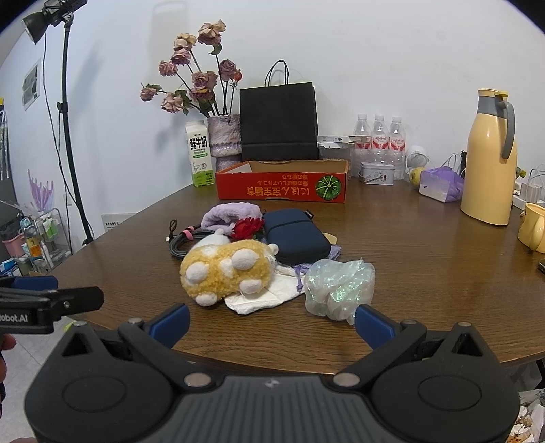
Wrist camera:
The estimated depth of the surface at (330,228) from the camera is 17.2 in.
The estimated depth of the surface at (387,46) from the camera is 23.9 in.
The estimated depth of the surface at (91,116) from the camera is 38.6 in.
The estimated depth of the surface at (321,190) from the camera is 21.9 in.
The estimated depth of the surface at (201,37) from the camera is 19.3 in.
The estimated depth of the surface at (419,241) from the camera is 14.5 in.
